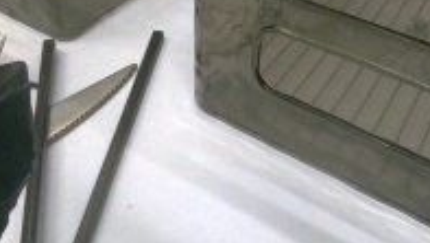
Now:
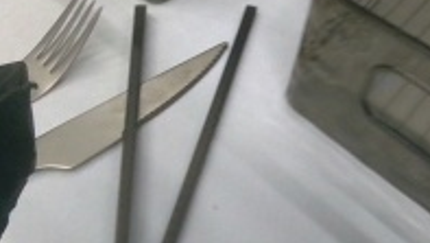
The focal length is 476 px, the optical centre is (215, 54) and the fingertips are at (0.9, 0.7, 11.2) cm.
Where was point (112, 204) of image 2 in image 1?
[18, 221]
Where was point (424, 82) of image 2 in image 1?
[305, 34]
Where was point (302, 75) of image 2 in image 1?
[205, 73]
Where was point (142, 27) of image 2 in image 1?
[51, 59]
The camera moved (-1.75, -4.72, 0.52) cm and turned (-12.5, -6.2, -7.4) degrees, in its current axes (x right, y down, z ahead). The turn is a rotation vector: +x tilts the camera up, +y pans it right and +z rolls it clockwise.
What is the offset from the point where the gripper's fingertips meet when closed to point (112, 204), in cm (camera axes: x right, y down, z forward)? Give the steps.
Match in image 1: (18, 221)
Lens distortion: small
With the camera's turn undone = (18, 221) rotated by (12.5, 6.2, 7.4) degrees = (71, 86)
Shift in y = 86 - 204 = -118 px
Pixels from centre = 86 - 54 = 32 px
Depth = (focal length * move down - pixels from centre * move ahead) / shift = (476 * (-4.72) - 32 * 0.52) / (-118) = (-2246.72 - 16.64) / (-118) = -2263.36 / (-118) = 19.2 cm
Right of the camera = (x - centre x) * depth / focal length = (112 - 215) * 19.2 / 476 = -4.2 cm
Down from the camera = (y - centre y) * depth / focal length = (204 - 54) * 19.2 / 476 = 6.1 cm
Offset = (right, down, depth) - fingertips = (-4.2, 6.1, 19.2) - (0.9, 0.7, 11.2) = (-5.1, 5.4, 8.0) cm
Between the fingers? no
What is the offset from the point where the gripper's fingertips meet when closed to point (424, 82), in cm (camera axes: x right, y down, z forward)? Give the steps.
Match in image 1: (305, 34)
Lens distortion: small
With the camera's turn undone = (305, 34) rotated by (12.5, 6.2, 7.4) degrees = (372, -58)
Shift in y = -58 - 82 = -140 px
Pixels from centre = -58 - 54 = -112 px
Depth = (focal length * move down - pixels from centre * move ahead) / shift = (476 * (-4.72) - (-112) * 0.52) / (-140) = (-2246.72 - (-58.24)) / (-140) = -2188.48 / (-140) = 15.6 cm
Right of the camera = (x - centre x) * depth / focal length = (424 - 215) * 15.6 / 476 = 6.8 cm
Down from the camera = (y - centre y) * depth / focal length = (82 - 54) * 15.6 / 476 = 0.9 cm
Offset = (right, down, depth) - fingertips = (6.8, 0.9, 15.6) - (0.9, 0.7, 11.2) = (5.9, 0.2, 4.4) cm
Between the fingers? no
